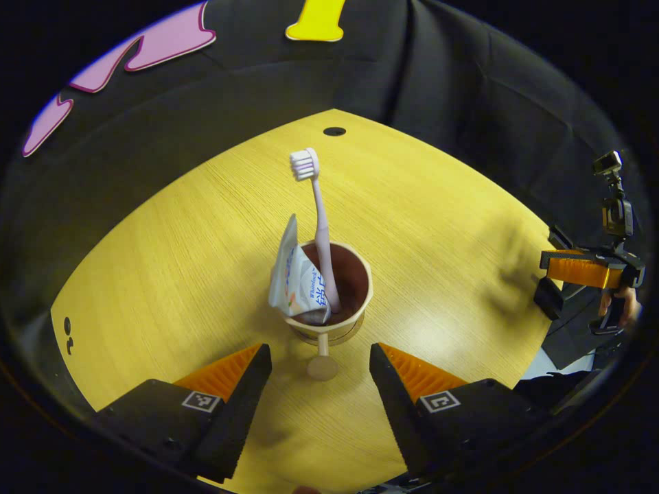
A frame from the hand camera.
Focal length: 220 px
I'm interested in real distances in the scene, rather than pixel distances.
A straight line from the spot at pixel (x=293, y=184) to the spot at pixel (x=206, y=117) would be 0.23 metres long.
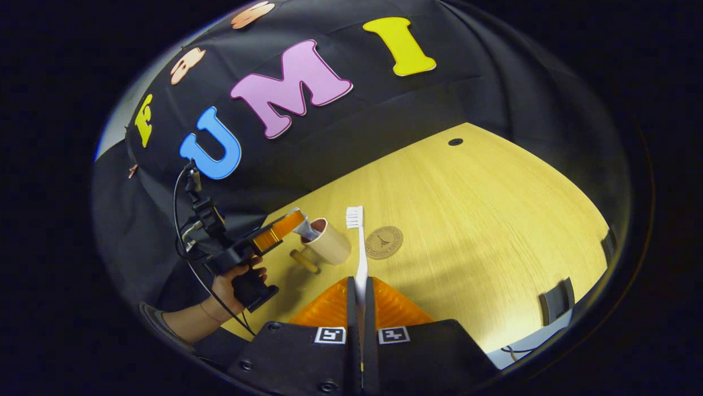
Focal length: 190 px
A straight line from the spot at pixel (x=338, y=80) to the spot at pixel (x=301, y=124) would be 0.22 metres long.
